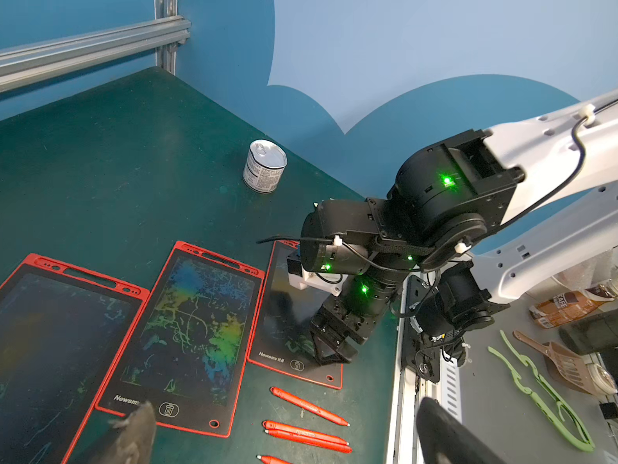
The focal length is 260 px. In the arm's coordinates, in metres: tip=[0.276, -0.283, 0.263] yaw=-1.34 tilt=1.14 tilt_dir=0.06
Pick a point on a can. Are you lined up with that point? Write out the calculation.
Can: at (263, 168)
Going straight down, the gripper lands at: (207, 446)
Error right in the picture ≈ 0.026 m
Error up in the picture ≈ 0.385 m
Picture right, in the arm's axes = (cos(yaw), sin(yaw)) = (cos(-1.34), sin(-1.34)) = (0.229, -0.973)
Picture up, in the arm's axes = (-sin(yaw), cos(yaw)) = (0.973, 0.229)
Move = error right * picture right + error up * picture up = 0.026 * (0.229, -0.973) + 0.385 * (0.973, 0.229) = (0.381, 0.063) m
New position = tip + move = (0.276, -0.283) + (0.381, 0.063) = (0.657, -0.220) m
Distance to move = sqrt(0.381^2 + 0.063^2) = 0.386 m
Lined up (within 0.02 m)? 0.386 >= 0.02, so no
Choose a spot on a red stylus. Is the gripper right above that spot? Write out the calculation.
Red stylus: at (286, 396)
Going straight down, the gripper lands at: (207, 446)
Error right in the picture ≈ 0.092 m
Error up in the picture ≈ 0.050 m
Picture right, in the arm's axes = (cos(yaw), sin(yaw)) = (cos(-1.34), sin(-1.34)) = (0.229, -0.973)
Picture up, in the arm's axes = (-sin(yaw), cos(yaw)) = (0.973, 0.229)
Move = error right * picture right + error up * picture up = 0.092 * (0.229, -0.973) + 0.050 * (0.973, 0.229) = (0.070, -0.078) m
New position = tip + move = (0.276, -0.283) + (0.070, -0.078) = (0.346, -0.361) m
Distance to move = sqrt(0.070^2 + (-0.078)^2) = 0.105 m
Lined up (within 0.02 m)? 0.105 >= 0.02, so no
